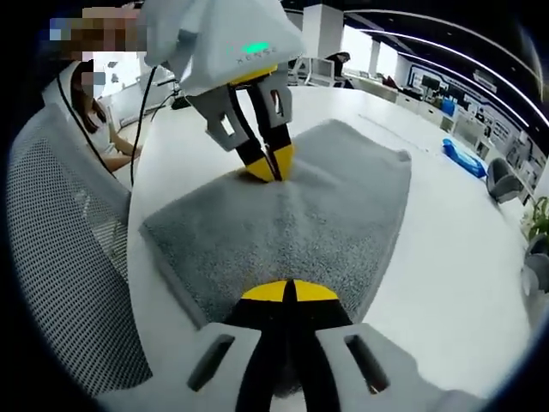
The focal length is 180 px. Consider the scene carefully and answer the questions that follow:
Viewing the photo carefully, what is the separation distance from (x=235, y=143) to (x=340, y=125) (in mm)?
237

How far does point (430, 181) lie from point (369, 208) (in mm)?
183

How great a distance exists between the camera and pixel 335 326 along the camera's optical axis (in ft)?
0.20

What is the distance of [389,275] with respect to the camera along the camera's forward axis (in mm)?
129

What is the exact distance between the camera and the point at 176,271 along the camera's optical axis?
0.11m

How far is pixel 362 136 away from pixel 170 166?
327 millimetres

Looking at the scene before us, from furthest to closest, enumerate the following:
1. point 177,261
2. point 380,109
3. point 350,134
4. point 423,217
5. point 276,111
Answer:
point 380,109, point 350,134, point 423,217, point 276,111, point 177,261

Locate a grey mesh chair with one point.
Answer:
(64, 257)

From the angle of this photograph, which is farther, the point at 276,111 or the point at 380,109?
the point at 380,109

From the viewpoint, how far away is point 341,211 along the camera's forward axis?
16.8 centimetres

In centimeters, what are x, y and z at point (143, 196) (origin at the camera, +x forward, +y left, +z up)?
(18.4, 18.3, 0.4)

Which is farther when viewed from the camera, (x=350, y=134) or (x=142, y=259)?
(x=350, y=134)

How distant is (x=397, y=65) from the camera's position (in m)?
4.02

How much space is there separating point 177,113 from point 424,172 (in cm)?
65.4

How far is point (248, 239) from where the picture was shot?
138 mm

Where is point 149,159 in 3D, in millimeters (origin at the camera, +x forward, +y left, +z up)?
(251, 239, 73)

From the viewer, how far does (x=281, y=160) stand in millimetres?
178

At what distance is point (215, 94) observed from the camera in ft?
0.36
